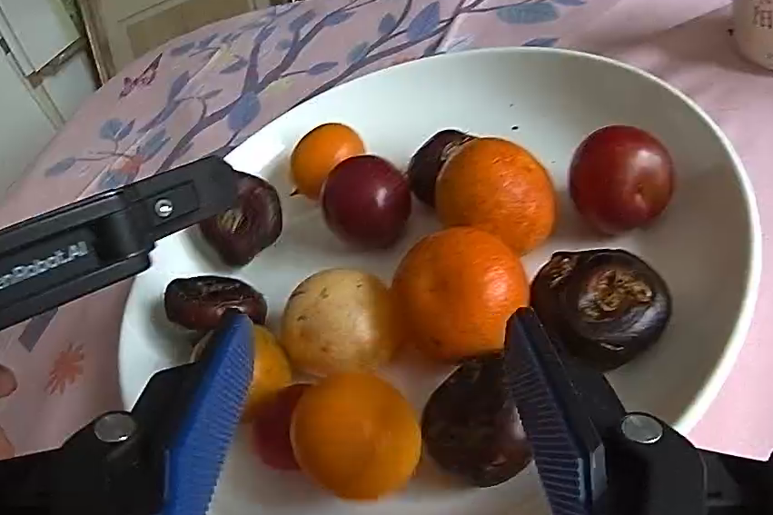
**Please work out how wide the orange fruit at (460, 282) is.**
4.0 cm

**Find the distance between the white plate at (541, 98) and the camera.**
27.1 cm

